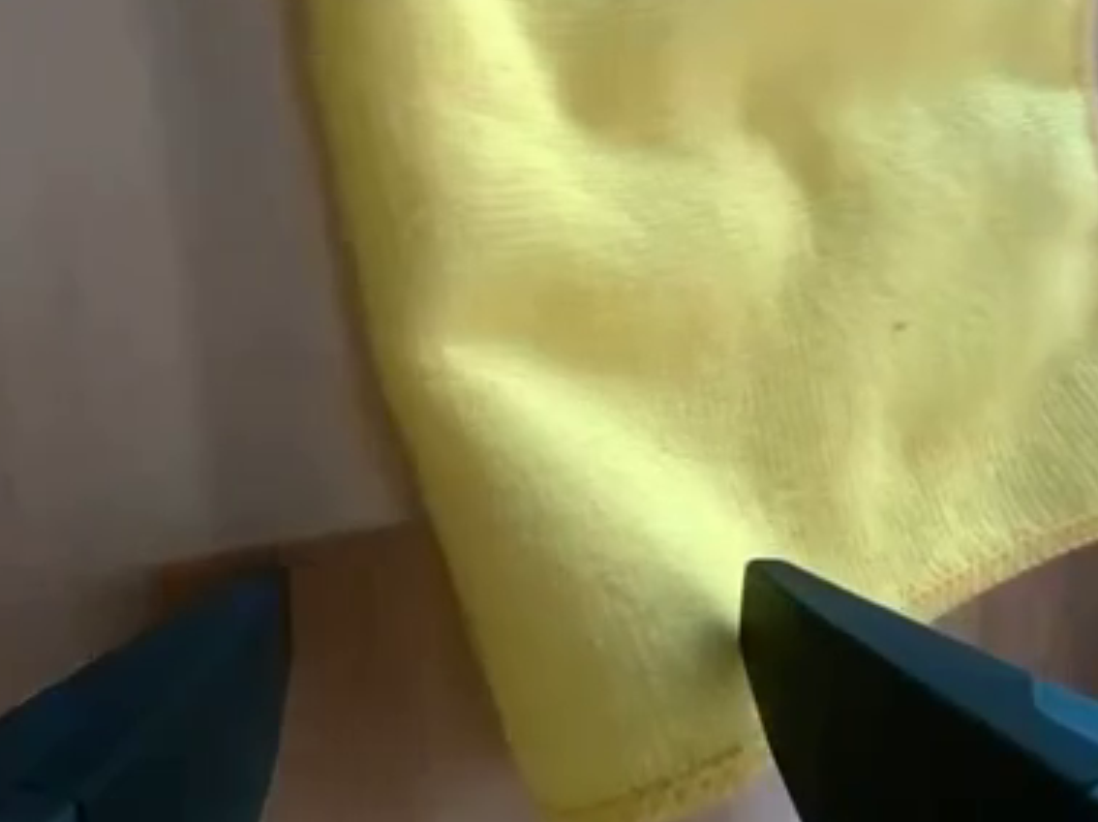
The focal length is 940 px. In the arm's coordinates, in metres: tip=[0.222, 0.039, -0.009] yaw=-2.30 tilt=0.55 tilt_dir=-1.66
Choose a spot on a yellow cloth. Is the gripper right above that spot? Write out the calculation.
Yellow cloth: pixel (718, 152)
Spot straight below the gripper: (524, 601)
Error right in the picture ≈ 0.034 m
Error up in the picture ≈ 0.058 m
Picture right, in the arm's axes = (cos(yaw), sin(yaw)) = (cos(-2.30), sin(-2.30)) = (-0.666, -0.746)
Picture up, in the arm's axes = (-sin(yaw), cos(yaw)) = (0.746, -0.666)
Move = error right × picture right + error up × picture up = 0.034 × (-0.666, -0.746) + 0.058 × (0.746, -0.666) = (0.021, -0.064) m
Goal = tip + move = (0.222, 0.039) + (0.021, -0.064) = (0.243, -0.025) m
Length of the move = √(0.021² + (-0.064)²) = 0.067 m
Lined up (within 0.02 m)? 0.067 ≥ 0.02, so no
